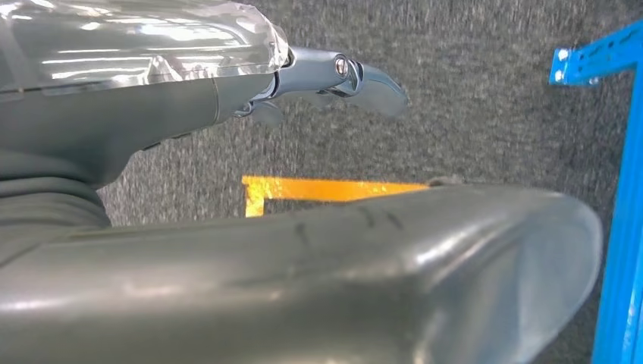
[request] What distance separates the carpet seen at (469, 61) from the camera?
[reply] 26.7cm
[request] What distance separates the spot at (533, 162) from the camera?
[reply] 27.0cm
[request] What distance separates the spot at (226, 136) from the camera?
[reply] 29.8cm
[request] What distance separates the spot at (458, 131) from the camera?
[reply] 27.4cm
